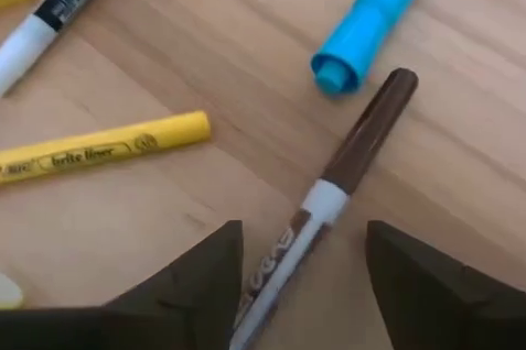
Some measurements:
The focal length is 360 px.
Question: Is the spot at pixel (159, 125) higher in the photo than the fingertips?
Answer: yes

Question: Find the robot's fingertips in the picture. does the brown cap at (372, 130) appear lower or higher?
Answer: higher

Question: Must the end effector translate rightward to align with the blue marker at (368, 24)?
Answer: yes

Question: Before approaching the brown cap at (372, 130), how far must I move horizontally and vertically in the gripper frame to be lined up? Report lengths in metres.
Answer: right by 0.020 m and up by 0.030 m

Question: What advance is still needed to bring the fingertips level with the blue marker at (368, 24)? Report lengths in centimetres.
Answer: 2.8 cm

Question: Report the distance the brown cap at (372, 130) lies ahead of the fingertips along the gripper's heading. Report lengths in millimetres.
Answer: 13 mm

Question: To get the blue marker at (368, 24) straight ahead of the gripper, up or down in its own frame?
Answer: up

